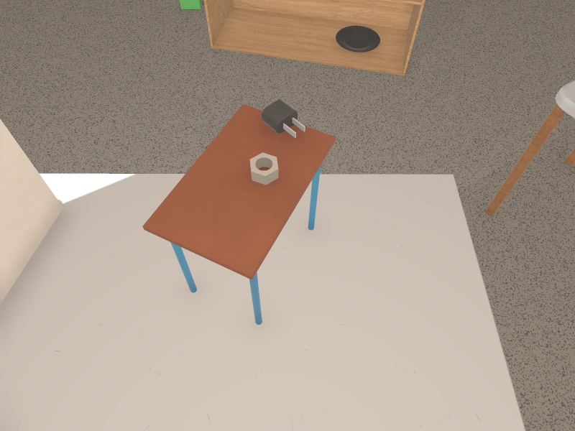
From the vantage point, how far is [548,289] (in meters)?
1.22

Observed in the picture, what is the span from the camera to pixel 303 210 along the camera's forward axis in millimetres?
594

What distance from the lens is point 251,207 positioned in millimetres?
403

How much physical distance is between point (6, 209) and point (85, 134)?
1153 millimetres

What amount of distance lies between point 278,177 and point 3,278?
0.35 meters

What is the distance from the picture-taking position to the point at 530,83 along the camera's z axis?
1.71 metres

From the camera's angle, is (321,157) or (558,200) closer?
(321,157)

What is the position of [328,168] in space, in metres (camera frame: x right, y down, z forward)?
(0.137, -0.156, 1.460)

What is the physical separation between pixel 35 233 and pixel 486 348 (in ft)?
1.81

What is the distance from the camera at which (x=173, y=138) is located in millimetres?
1530

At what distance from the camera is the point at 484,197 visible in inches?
55.05

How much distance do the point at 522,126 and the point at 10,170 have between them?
5.288ft

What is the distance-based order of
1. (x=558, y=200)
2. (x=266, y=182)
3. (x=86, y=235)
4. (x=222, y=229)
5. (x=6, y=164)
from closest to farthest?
(x=222, y=229)
(x=266, y=182)
(x=6, y=164)
(x=86, y=235)
(x=558, y=200)

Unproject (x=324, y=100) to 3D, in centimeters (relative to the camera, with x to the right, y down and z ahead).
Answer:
(13.9, -42.9, 164.7)

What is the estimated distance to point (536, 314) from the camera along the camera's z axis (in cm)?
117.7

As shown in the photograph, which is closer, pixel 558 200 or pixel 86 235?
pixel 86 235

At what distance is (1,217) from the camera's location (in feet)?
1.59
